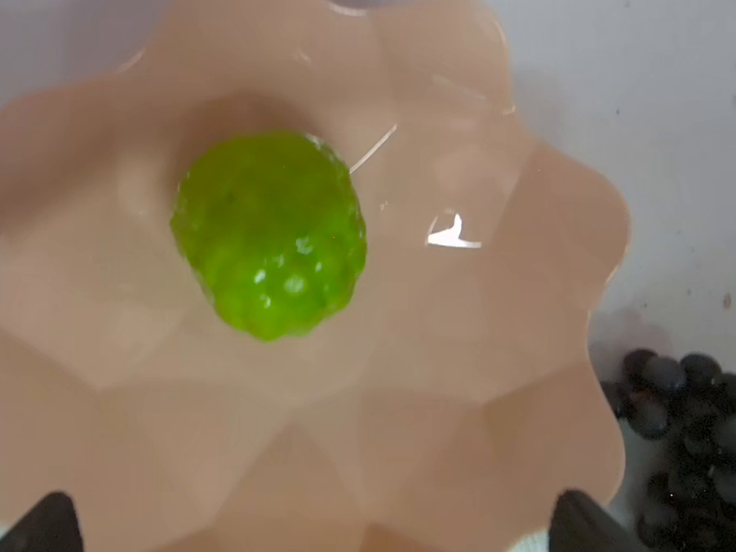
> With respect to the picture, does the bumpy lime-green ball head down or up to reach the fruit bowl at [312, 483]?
Down.
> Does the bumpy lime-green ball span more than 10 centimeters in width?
Nope.
